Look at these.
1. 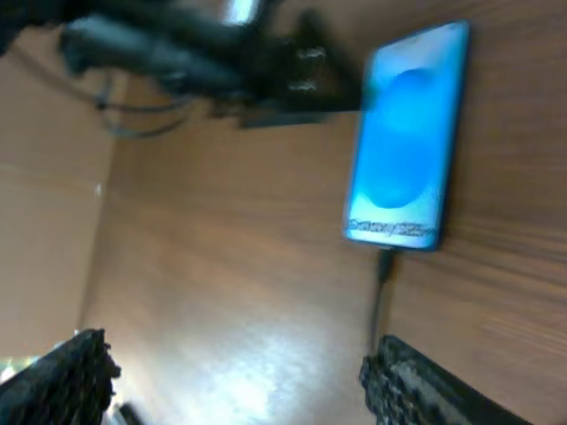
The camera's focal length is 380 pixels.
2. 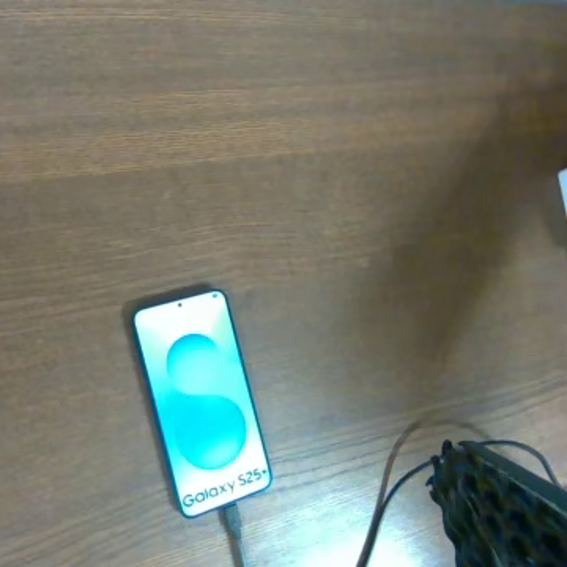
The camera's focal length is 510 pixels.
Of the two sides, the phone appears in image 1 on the right.
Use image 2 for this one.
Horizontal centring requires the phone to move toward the right.
